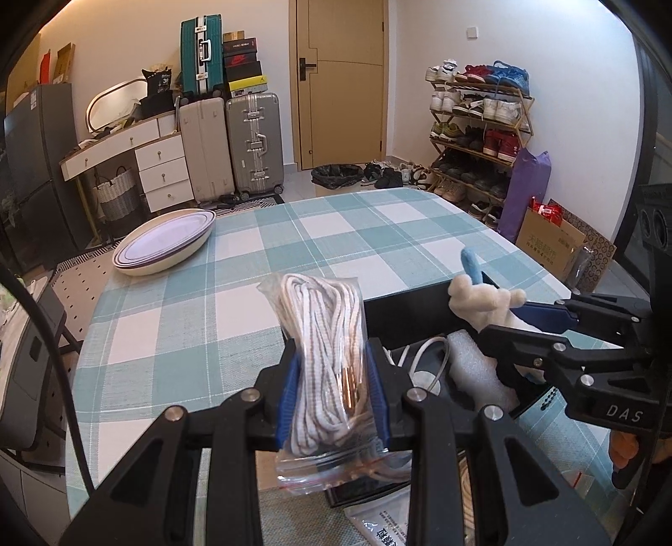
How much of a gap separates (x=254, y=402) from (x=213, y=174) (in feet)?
5.83

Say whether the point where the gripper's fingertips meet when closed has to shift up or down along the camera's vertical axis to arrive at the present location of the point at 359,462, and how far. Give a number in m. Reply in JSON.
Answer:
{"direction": "down", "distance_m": 0.047}

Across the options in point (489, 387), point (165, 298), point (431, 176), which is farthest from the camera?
point (431, 176)

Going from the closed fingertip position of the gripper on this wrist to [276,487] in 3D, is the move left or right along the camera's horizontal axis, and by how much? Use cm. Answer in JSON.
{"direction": "left", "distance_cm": 4.1}

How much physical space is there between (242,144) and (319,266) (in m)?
1.51

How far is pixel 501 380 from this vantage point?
16.8 centimetres

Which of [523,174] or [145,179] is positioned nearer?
[523,174]

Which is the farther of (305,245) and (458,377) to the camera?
(305,245)

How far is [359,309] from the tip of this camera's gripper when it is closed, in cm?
2.3

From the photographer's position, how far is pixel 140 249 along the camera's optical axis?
13.66 inches

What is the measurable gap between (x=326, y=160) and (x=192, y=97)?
1368mm

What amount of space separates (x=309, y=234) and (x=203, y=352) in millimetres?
241

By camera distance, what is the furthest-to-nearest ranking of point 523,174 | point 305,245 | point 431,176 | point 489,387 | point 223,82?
point 431,176 > point 223,82 > point 523,174 > point 305,245 > point 489,387

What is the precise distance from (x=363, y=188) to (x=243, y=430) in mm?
1901

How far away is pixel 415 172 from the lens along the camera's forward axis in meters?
1.82

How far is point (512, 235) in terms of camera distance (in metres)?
1.11

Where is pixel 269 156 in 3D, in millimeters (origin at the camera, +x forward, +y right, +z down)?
(1547, -439, -819)

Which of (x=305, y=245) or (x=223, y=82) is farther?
(x=223, y=82)

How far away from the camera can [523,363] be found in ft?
0.34

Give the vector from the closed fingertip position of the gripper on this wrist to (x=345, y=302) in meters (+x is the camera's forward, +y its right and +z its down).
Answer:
(0.004, 0.006, -0.023)

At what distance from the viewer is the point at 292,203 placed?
49.7cm

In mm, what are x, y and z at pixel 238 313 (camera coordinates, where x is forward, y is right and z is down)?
(266, -105, 37)

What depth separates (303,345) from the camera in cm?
11.2

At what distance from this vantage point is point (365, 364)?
11.7 centimetres

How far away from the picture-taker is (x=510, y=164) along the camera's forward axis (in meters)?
1.02

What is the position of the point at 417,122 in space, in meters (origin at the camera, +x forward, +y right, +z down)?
(1.868, 0.723, -1.367)

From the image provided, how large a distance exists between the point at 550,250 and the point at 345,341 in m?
1.26
